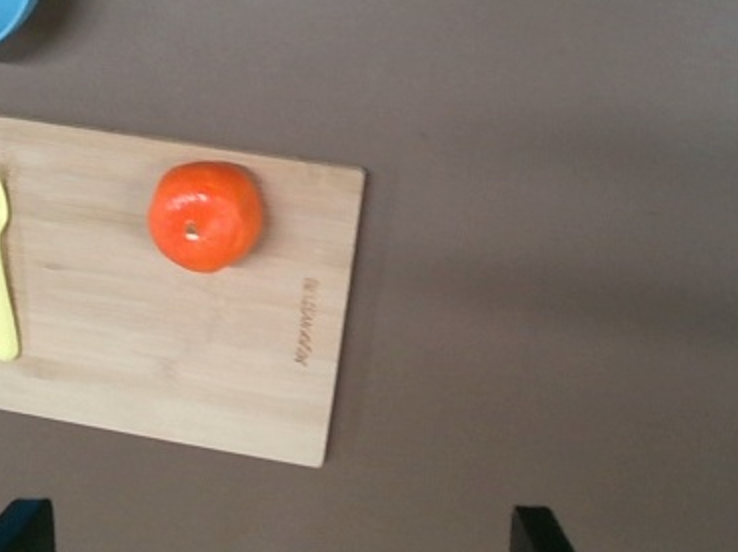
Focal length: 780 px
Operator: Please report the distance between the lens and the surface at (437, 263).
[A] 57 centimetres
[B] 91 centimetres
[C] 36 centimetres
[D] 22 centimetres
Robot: [A]
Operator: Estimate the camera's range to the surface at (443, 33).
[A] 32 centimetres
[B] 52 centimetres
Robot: [B]
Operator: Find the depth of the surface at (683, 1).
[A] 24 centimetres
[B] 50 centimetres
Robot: [B]
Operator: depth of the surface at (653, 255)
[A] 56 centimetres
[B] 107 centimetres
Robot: [A]
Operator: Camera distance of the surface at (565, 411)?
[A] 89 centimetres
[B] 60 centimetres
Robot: [B]
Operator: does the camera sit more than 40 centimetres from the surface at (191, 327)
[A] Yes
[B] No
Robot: [A]
